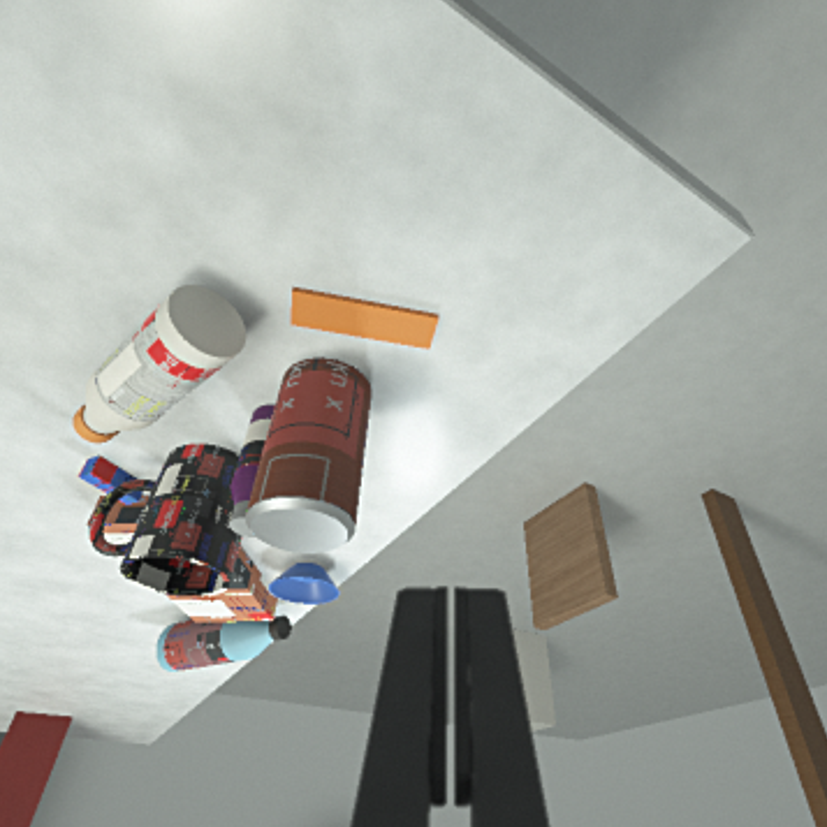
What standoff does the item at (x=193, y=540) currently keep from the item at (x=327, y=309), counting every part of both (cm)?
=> 16.8 centimeters
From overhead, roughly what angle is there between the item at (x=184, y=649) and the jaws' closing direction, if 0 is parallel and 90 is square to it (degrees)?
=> 25°
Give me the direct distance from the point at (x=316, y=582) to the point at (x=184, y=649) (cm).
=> 23.4 centimeters
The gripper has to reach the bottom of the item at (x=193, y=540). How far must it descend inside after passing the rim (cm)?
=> 9.9 centimeters
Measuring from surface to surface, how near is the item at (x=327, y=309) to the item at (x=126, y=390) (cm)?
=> 2.8 centimeters
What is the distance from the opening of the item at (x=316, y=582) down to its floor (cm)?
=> 2.1 centimeters
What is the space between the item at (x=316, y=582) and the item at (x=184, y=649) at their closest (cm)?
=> 6.9 centimeters
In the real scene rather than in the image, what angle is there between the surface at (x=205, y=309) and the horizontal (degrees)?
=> 90°
